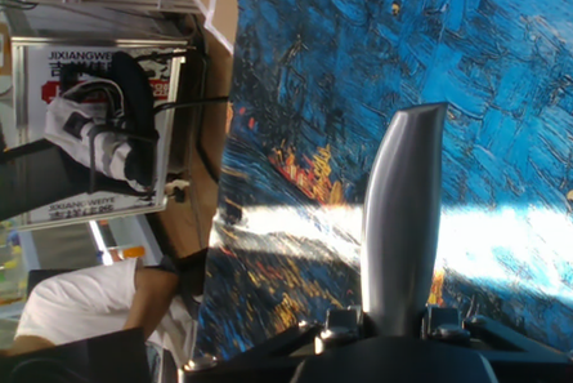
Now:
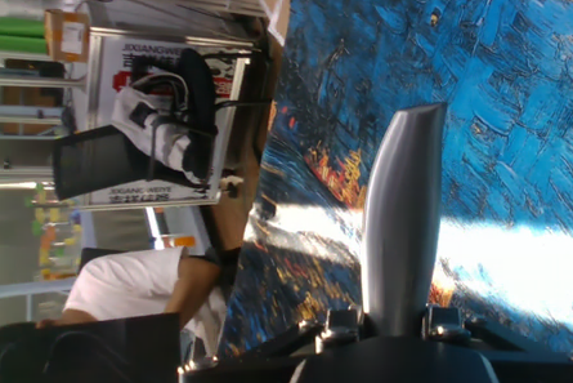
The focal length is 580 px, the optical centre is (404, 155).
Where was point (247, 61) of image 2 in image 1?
[183, 60]
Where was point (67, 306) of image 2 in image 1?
[19, 333]
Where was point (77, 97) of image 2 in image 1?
[3, 112]
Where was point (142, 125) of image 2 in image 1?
[78, 136]
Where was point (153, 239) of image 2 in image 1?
[101, 253]
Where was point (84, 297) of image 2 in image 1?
[36, 321]
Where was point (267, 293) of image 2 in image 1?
[240, 298]
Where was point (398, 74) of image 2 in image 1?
[362, 66]
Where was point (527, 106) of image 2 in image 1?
[500, 88]
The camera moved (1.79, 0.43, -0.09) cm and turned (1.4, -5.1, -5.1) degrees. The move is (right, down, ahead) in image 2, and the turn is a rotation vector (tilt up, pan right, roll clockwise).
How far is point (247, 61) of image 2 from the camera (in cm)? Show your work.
In image 1: (183, 60)
Lens distortion: small
With the camera's turn undone = (183, 60) rotated by (-1.4, 5.1, 5.1) degrees = (249, 61)
Disparity in x = 249 - 247 = 2 px, too small to triangulate
Depth by eye ~ 324.0 cm
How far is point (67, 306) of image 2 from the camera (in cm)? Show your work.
In image 1: (19, 333)
Lens distortion: small
With the camera's turn undone = (19, 333) rotated by (-1.4, 5.1, 5.1) degrees = (73, 307)
Disparity in x = 73 - 67 = 6 px, too small to triangulate
Depth by eye ~ 160.1 cm
